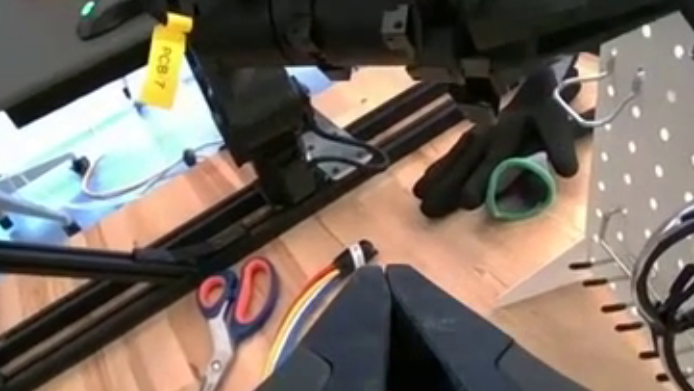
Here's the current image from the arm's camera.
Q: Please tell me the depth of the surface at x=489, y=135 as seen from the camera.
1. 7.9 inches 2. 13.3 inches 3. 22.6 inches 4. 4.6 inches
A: 3. 22.6 inches
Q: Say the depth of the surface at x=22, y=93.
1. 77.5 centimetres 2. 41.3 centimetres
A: 1. 77.5 centimetres
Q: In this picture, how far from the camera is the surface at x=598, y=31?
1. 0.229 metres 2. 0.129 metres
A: 1. 0.229 metres
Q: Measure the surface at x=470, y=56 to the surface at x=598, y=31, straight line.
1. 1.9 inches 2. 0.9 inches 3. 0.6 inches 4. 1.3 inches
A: 1. 1.9 inches
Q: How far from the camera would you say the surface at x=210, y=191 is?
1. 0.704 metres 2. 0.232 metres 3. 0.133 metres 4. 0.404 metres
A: 1. 0.704 metres
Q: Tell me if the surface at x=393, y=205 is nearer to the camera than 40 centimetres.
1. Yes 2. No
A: 2. No
